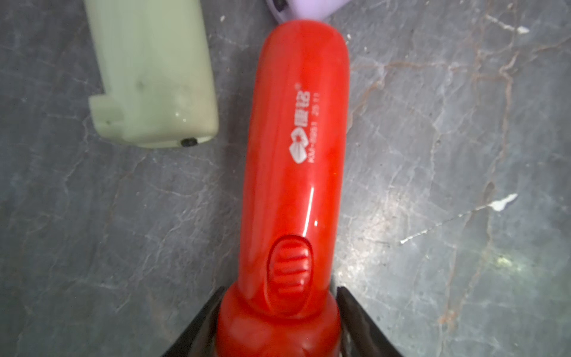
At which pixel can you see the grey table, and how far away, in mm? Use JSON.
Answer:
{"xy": [448, 139], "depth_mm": 103}

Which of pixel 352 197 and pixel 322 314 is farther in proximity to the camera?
pixel 352 197

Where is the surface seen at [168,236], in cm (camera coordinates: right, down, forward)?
(-5.5, 2.5, 9.6)

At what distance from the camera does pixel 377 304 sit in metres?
0.10

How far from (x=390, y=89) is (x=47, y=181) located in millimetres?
169

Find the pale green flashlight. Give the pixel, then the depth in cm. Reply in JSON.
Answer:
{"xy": [154, 70], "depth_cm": 6.3}

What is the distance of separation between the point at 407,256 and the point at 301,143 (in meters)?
0.09

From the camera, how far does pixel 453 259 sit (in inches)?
4.12

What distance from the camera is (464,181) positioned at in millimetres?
104

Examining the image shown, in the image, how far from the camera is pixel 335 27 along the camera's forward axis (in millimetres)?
98

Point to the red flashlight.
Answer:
[293,185]

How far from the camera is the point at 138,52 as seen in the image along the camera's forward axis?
0.06m

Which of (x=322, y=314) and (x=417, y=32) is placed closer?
(x=322, y=314)

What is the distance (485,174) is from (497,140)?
1.8 cm

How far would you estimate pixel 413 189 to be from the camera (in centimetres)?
10.3

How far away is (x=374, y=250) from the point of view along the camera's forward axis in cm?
10.2

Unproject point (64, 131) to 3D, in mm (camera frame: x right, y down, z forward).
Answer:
(-101, -21, 92)

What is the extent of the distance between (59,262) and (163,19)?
111 mm

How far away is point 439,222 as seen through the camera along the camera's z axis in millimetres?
104
